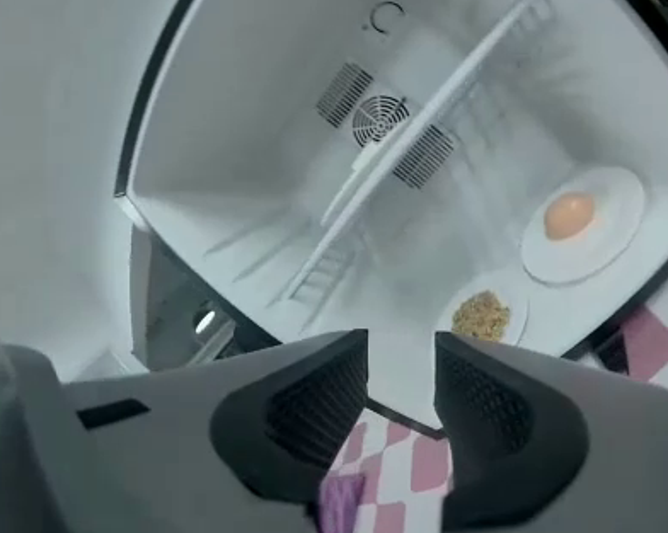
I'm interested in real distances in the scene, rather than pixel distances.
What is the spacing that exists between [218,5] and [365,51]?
204 mm

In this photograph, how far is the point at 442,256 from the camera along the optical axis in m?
0.367

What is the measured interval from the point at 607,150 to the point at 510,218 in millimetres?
160

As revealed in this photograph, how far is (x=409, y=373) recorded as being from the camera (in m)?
0.287

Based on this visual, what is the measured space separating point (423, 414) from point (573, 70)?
1.229ft

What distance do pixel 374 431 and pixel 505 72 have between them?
0.615 m

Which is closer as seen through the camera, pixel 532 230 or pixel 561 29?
pixel 561 29

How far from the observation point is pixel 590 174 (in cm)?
19.5

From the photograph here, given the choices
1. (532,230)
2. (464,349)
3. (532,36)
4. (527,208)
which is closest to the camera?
(464,349)

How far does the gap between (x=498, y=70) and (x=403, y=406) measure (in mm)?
412

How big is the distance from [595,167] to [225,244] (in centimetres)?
44.3

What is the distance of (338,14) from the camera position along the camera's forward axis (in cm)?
22.8

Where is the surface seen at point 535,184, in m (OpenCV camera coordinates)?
(0.274, -0.104, 0.271)

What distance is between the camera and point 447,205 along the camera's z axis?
33.1 cm

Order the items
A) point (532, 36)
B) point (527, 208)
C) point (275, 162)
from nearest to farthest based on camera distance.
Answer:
1. point (532, 36)
2. point (527, 208)
3. point (275, 162)

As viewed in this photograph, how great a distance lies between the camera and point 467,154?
0.944 feet

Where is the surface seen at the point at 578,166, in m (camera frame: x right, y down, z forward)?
(0.324, -0.123, 0.229)

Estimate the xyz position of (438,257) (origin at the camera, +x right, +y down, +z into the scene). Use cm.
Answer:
(15.7, -0.9, 36.9)

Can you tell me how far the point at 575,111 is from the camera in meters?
0.169

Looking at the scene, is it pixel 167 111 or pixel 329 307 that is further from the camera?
pixel 329 307

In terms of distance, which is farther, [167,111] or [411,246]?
[411,246]

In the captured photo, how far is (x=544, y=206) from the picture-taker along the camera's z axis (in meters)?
0.253

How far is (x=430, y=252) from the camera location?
1.217 feet
